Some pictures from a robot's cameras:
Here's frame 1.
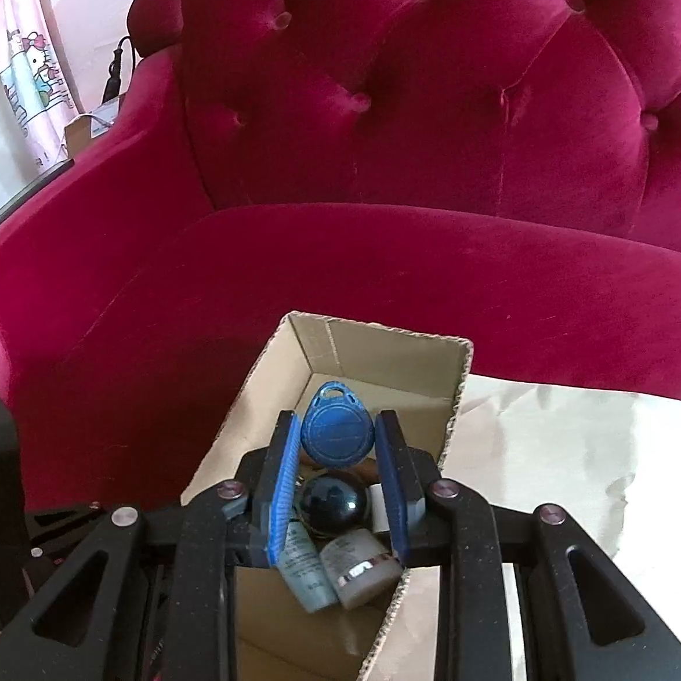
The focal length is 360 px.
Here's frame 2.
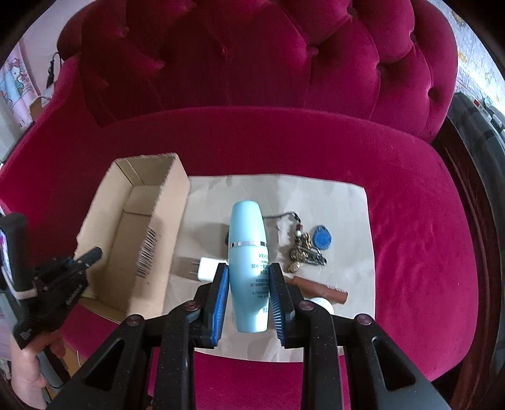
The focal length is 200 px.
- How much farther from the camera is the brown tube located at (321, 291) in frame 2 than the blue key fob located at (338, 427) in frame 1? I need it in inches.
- 3.1 inches
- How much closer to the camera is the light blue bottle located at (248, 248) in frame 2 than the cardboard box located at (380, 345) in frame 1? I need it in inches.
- 4.1 inches
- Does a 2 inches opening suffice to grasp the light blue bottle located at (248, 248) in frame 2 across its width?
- yes
